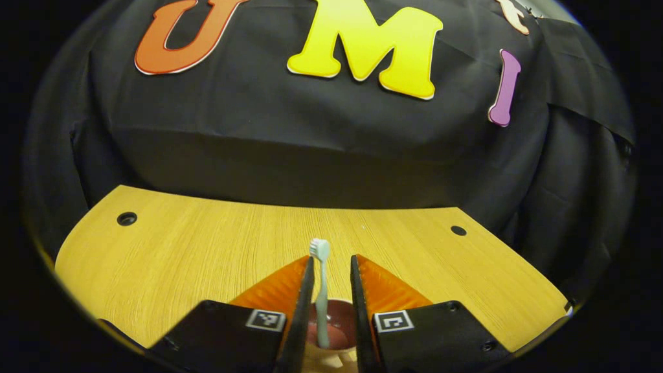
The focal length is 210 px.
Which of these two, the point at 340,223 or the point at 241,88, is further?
the point at 340,223

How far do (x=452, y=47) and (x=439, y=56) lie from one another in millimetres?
68

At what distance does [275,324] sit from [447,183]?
24.90 inches

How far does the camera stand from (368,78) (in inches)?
15.29

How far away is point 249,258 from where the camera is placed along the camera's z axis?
338 millimetres

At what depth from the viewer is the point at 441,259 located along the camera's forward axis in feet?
1.391

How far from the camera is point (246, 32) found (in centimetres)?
28.7

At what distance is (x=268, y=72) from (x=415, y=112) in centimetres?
35.3

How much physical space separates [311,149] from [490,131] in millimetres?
571

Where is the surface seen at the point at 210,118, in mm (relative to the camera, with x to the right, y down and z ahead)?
(-258, -157, 361)

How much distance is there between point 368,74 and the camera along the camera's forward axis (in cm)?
38.0

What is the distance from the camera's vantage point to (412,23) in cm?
31.4

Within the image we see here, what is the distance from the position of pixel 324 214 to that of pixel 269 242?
171mm

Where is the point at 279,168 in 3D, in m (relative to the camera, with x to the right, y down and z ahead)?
(-0.116, -0.045, 0.446)

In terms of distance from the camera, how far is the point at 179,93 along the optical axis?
0.315m

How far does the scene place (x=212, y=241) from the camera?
0.347m

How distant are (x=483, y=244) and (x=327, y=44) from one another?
0.739m

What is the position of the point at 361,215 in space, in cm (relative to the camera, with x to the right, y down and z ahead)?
(8.0, 8.8, 54.1)

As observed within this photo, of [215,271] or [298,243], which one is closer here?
[215,271]

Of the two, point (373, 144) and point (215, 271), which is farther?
point (373, 144)

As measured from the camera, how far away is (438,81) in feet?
1.329
